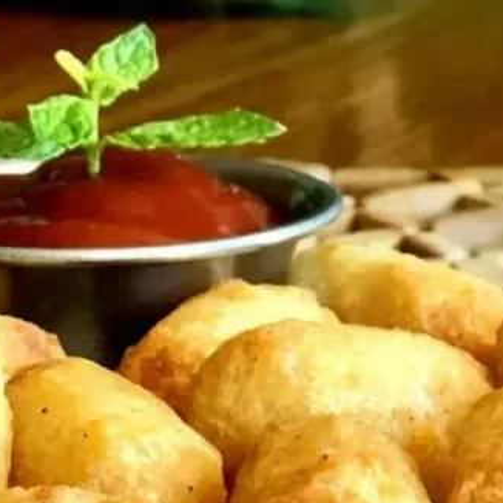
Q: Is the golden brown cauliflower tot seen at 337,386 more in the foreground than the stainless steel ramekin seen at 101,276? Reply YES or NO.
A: YES
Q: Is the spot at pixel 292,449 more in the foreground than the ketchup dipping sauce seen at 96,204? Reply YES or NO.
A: YES
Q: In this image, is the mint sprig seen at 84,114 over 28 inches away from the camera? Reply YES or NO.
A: NO
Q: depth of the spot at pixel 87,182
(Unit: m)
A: 0.330 meters
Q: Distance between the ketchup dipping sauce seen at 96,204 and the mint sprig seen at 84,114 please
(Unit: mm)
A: 13 millimeters
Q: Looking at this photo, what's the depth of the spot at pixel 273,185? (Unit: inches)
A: 14.1 inches
